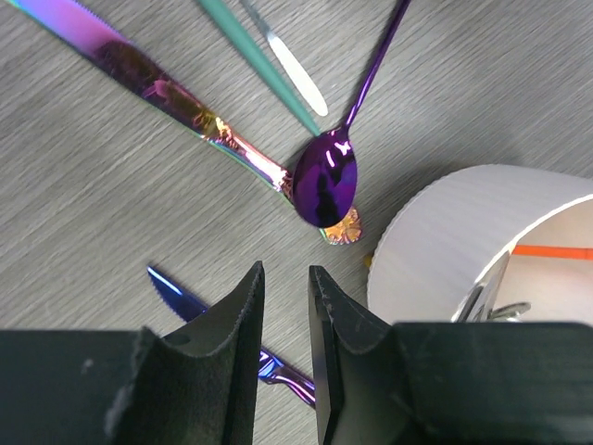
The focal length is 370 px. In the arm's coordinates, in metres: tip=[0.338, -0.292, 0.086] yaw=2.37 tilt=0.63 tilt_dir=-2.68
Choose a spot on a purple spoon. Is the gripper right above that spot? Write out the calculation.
Purple spoon: pixel (324, 181)
Where the gripper would land: (262, 222)
Gap right in the image ≈ 0.029 m
Gap up in the image ≈ 0.027 m
Image right, in the arm's axes = (cos(yaw), sin(yaw)) = (cos(2.37), sin(2.37)) = (-0.717, 0.697)
Image up, in the arm's axes = (-sin(yaw), cos(yaw)) = (-0.697, -0.717)
Move = gap right · image right + gap up · image up = 0.029 · (-0.717, 0.697) + 0.027 · (-0.697, -0.717) = (-0.040, 0.001) m
Goal = tip + move = (0.338, -0.292) + (-0.040, 0.001) = (0.298, -0.291) m
Distance to move = √((-0.040)² + 0.001²) = 0.040 m
Lined up (within 0.02 m)? 0.040 ≥ 0.02, so no
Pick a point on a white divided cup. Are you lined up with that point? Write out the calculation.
White divided cup: pixel (464, 222)
Where the gripper would land: (262, 222)
Gap right in the image ≈ 0.082 m
Gap up in the image ≈ 0.014 m
Image right, in the arm's axes = (cos(yaw), sin(yaw)) = (cos(2.37), sin(2.37)) = (-0.717, 0.697)
Image up, in the arm's axes = (-sin(yaw), cos(yaw)) = (-0.697, -0.717)
Move = gap right · image right + gap up · image up = 0.082 · (-0.717, 0.697) + 0.014 · (-0.697, -0.717) = (-0.069, 0.047) m
Goal = tip + move = (0.338, -0.292) + (-0.069, 0.047) = (0.269, -0.245) m
Distance to move = √((-0.069)² + 0.047²) = 0.083 m
Lined up (within 0.02 m)? 0.083 ≥ 0.02, so no
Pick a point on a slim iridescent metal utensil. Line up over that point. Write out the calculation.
Slim iridescent metal utensil: pixel (112, 53)
Where the gripper would land: (262, 222)
Gap right in the image ≈ -0.070 m
Gap up in the image ≈ 0.088 m
Image right, in the arm's axes = (cos(yaw), sin(yaw)) = (cos(2.37), sin(2.37)) = (-0.717, 0.697)
Image up, in the arm's axes = (-sin(yaw), cos(yaw)) = (-0.697, -0.717)
Move = gap right · image right + gap up · image up = -0.070 · (-0.717, 0.697) + 0.088 · (-0.697, -0.717) = (-0.011, -0.112) m
Goal = tip + move = (0.338, -0.292) + (-0.011, -0.112) = (0.327, -0.404) m
Distance to move = √((-0.011)² + (-0.112)²) = 0.113 m
Lined up before moving (within 0.02 m)? 0.113 ≥ 0.02, so no
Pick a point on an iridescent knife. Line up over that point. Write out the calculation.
Iridescent knife: pixel (186, 305)
Where the gripper would land: (262, 222)
Gap right in the image ≈ -0.047 m
Gap up in the image ≈ -0.049 m
Image right, in the arm's axes = (cos(yaw), sin(yaw)) = (cos(2.37), sin(2.37)) = (-0.717, 0.697)
Image up, in the arm's axes = (-sin(yaw), cos(yaw)) = (-0.697, -0.717)
Move = gap right · image right + gap up · image up = -0.047 · (-0.717, 0.697) + (-0.049) · (-0.697, -0.717) = (0.068, 0.002) m
Goal = tip + move = (0.338, -0.292) + (0.068, 0.002) = (0.406, -0.290) m
Distance to move = √(0.068² + 0.002²) = 0.068 m
Lined up before moving (within 0.02 m)? 0.068 ≥ 0.02, so no
